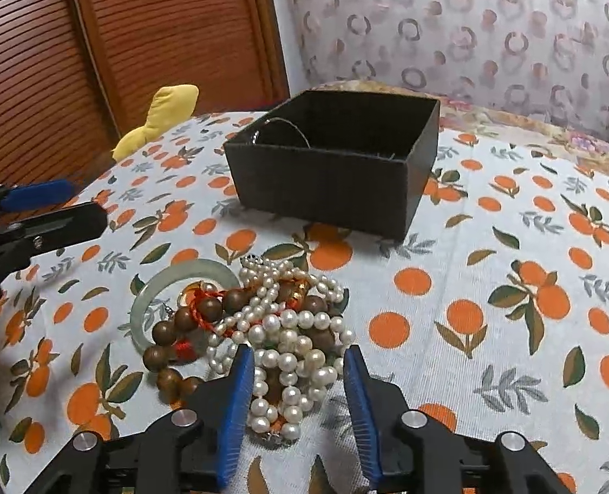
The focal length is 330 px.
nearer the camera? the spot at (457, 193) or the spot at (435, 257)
The spot at (435, 257)

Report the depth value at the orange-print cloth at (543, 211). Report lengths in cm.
21.1cm

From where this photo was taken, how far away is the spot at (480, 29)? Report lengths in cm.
141.2cm

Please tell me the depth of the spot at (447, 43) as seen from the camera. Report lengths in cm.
157.7cm

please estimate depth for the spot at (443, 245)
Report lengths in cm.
19.8cm

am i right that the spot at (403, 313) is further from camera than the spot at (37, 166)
No

